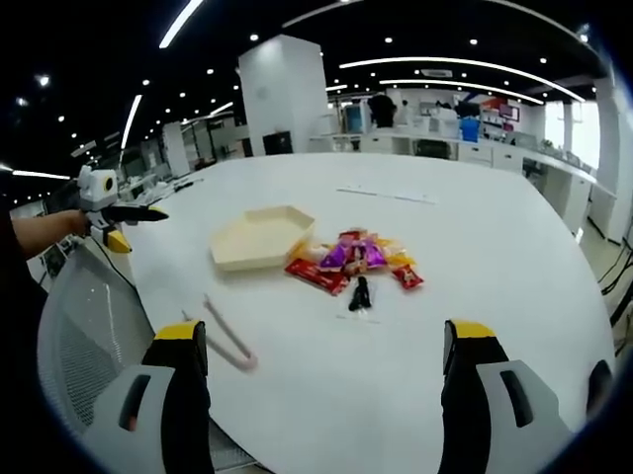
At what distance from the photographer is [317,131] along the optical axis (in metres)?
2.898

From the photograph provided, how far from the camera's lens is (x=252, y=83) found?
2519 mm

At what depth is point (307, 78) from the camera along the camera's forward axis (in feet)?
8.158

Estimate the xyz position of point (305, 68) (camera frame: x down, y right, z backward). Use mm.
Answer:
(-2426, -236, -2382)

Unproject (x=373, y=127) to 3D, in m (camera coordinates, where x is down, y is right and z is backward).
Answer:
(-1.275, 0.630, -2.257)

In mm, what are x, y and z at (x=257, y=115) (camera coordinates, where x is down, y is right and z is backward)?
(-1848, -990, -2798)

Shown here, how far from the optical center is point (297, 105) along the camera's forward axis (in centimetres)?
251.1

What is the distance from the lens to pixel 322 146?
2778 mm

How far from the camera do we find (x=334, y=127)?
102.41 inches

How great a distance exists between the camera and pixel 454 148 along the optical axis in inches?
71.82

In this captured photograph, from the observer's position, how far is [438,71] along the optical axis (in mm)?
3382

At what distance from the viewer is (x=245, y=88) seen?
102.88 inches
